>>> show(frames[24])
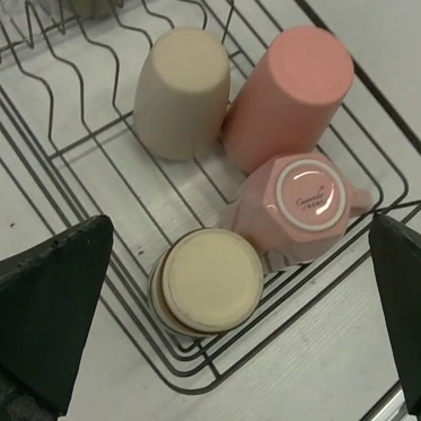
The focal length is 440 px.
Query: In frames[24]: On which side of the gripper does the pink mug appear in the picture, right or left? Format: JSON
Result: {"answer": "right"}
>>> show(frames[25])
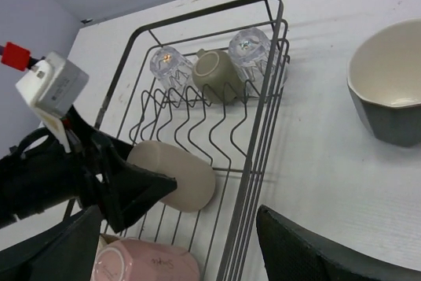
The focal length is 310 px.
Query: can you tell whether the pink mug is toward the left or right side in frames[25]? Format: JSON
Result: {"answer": "left"}
